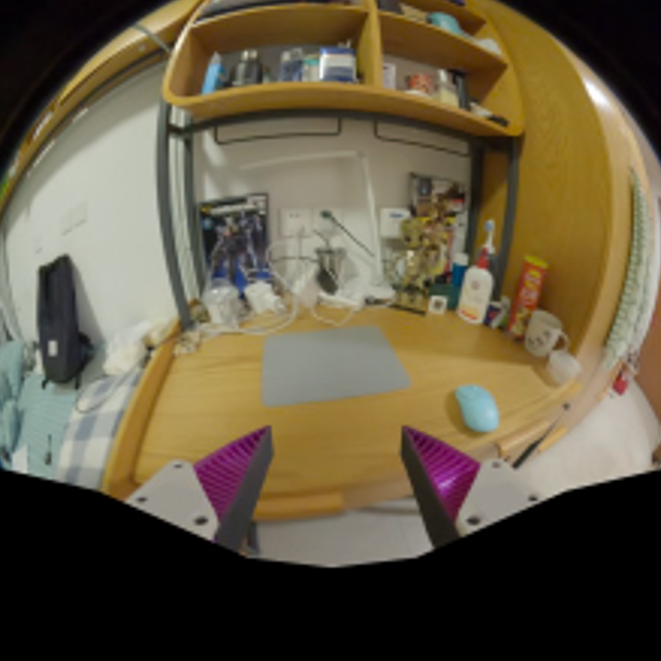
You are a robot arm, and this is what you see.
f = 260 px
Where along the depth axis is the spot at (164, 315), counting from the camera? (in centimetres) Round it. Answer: 79 cm
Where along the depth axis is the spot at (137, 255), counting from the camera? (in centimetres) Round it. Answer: 67 cm
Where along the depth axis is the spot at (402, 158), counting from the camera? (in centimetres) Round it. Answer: 65 cm
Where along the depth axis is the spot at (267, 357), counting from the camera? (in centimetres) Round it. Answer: 53 cm
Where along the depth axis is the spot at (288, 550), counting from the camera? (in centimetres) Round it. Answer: 73 cm
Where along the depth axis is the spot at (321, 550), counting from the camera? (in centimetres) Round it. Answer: 74 cm
